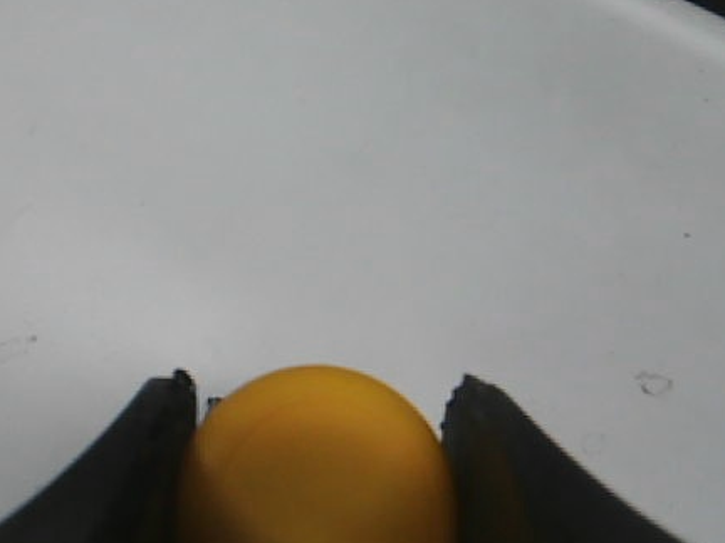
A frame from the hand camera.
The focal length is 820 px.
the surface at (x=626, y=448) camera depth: 208 millimetres.
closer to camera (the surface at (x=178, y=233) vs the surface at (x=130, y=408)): The surface at (x=130, y=408).
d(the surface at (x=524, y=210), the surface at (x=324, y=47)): 70 millimetres.
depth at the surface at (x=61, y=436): 182 millimetres.
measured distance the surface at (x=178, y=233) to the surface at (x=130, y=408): 95 millimetres.
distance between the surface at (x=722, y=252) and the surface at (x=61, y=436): 177 millimetres.
